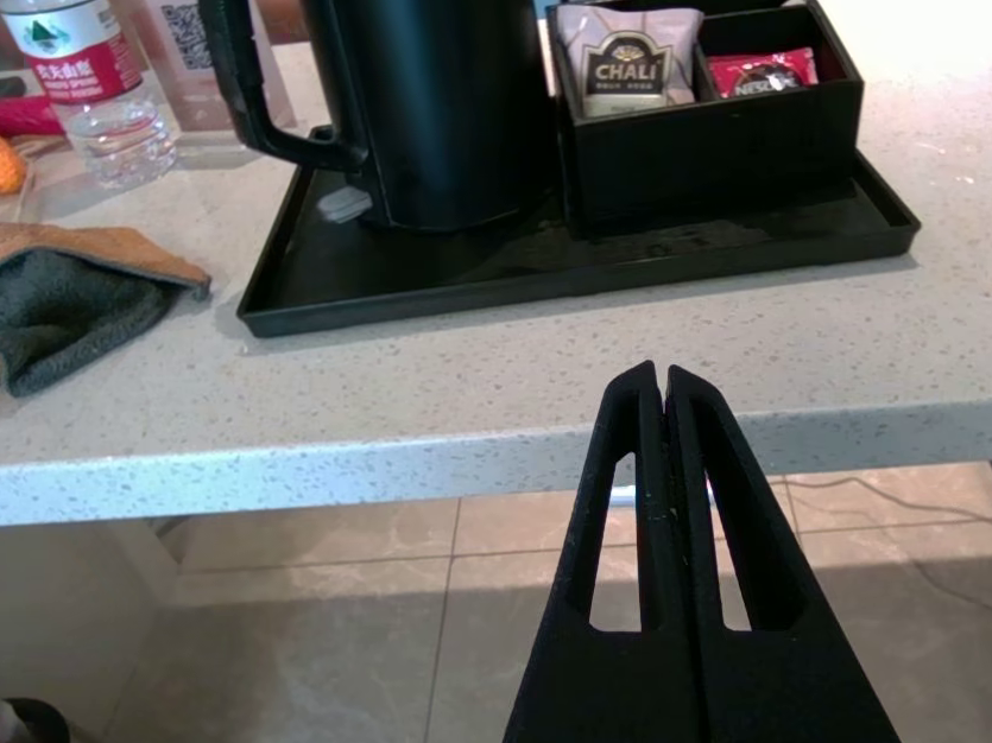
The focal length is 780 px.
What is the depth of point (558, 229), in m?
0.464
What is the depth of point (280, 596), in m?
1.399
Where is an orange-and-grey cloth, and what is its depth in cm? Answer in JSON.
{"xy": [5, 302], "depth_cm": 41.6}
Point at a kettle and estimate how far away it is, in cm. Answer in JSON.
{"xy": [428, 58], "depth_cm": 40.9}
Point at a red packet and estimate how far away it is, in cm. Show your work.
Pixel: (750, 74)
Edges: (714, 77), (815, 68)
Span in pixels = √((815 − 714)² + (77 − 68)²) = 101 px
Actual span ≈ 6.2 cm
Depth = focal length × actual span / span in pixels = 780 × 6.2 / 101 = 47.9 cm
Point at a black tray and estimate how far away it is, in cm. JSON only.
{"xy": [342, 275], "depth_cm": 44.7}
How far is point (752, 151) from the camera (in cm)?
44.9
